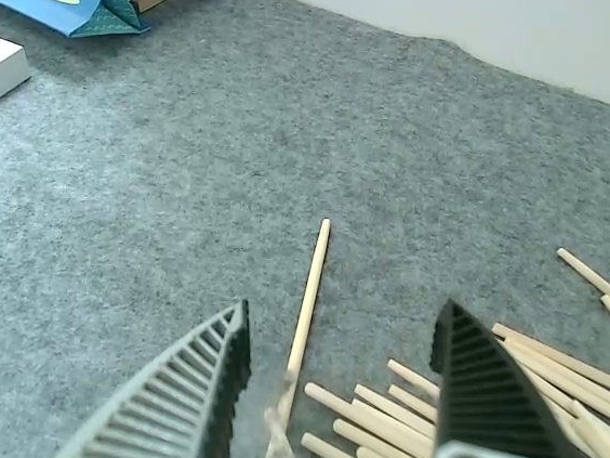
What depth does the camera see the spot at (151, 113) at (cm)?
The spot at (151, 113) sits about 32.5 cm away.

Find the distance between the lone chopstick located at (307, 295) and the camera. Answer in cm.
About 24.1 cm.

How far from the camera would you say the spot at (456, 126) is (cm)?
Roughly 35.8 cm from the viewpoint.

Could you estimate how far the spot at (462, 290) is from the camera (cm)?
I'd say 26.2 cm.

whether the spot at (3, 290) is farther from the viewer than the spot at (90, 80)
No.

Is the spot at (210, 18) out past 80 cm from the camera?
No.

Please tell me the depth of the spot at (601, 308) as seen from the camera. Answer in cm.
Depth: 26.7 cm.

